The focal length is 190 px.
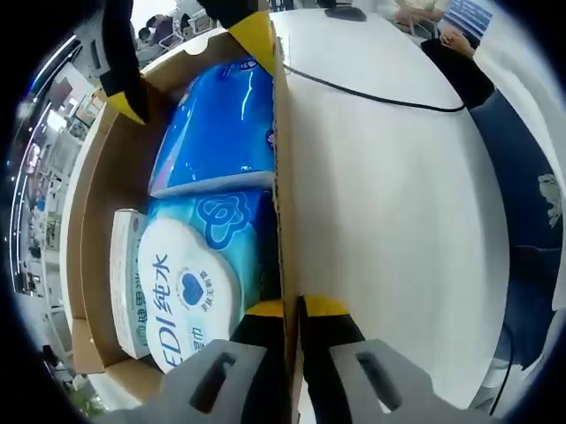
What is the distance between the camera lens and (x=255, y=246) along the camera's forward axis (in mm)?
90

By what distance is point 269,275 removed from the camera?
0.10 meters

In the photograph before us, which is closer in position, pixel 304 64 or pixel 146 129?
pixel 146 129

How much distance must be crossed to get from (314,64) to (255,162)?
0.663ft

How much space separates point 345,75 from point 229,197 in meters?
0.21

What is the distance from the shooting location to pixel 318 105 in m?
0.17

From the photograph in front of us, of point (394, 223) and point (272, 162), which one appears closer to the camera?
point (272, 162)

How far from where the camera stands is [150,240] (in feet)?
0.29

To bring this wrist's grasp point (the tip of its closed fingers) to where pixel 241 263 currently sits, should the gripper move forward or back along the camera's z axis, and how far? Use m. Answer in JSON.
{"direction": "back", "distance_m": 0.038}

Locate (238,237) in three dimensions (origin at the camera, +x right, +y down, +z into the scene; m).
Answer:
(-0.028, 0.012, 0.090)

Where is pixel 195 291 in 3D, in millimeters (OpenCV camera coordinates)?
(-49, 38, 77)

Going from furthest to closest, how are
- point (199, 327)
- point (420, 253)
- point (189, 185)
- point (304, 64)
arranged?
point (304, 64) > point (420, 253) > point (189, 185) > point (199, 327)

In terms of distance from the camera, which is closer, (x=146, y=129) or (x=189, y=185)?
(x=189, y=185)

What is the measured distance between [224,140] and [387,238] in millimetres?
134

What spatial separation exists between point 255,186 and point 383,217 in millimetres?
99

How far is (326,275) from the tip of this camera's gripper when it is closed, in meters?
0.03

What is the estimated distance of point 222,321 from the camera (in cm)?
7.2

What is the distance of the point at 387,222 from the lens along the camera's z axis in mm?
134

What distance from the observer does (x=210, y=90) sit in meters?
0.11

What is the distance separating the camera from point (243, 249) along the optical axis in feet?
0.29

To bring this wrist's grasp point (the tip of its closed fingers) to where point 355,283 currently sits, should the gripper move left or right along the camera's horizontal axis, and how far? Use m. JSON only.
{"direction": "right", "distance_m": 0.048}

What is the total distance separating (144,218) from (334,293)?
5.97 inches

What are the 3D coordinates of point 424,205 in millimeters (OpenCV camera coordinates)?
(112, -7, 132)

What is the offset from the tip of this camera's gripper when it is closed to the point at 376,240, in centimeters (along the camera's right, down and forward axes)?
(6.6, -3.0, 0.7)

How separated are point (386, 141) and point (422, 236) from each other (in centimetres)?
9.1

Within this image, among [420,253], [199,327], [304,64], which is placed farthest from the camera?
[304,64]

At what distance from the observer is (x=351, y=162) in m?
0.15
